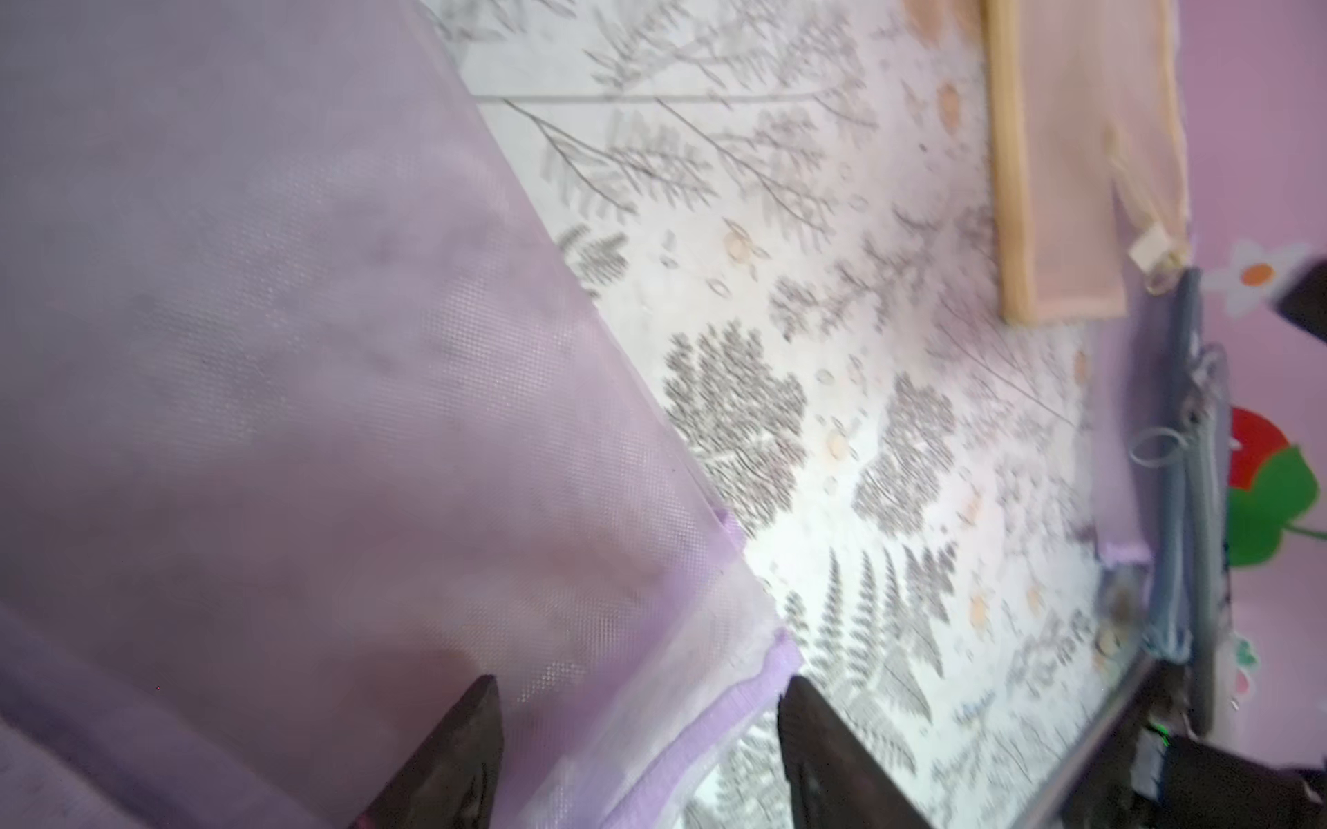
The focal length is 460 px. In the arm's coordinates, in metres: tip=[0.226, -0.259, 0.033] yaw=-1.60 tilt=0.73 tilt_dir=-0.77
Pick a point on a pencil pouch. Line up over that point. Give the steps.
Pencil pouch: at (287, 360)
Spot straight below the gripper: (604, 655)
Error right in the picture: about -0.064 m
Error up in the picture: about 0.061 m
Picture right, in the arm's axes = (cos(yaw), sin(yaw)) = (cos(-1.60), sin(-1.60)) = (-0.029, -1.000)
Picture up, in the arm's axes = (-sin(yaw), cos(yaw)) = (1.000, -0.029)
Move = error right * picture right + error up * picture up = -0.064 * (-0.029, -1.000) + 0.061 * (1.000, -0.029) = (0.063, 0.062) m
New position = tip + move = (0.226, -0.259) + (0.063, 0.062) = (0.289, -0.197) m
Distance to move = sqrt(0.063^2 + 0.062^2) = 0.088 m
Lined up to begin with (within 0.02 m)? 0.088 >= 0.02, so no
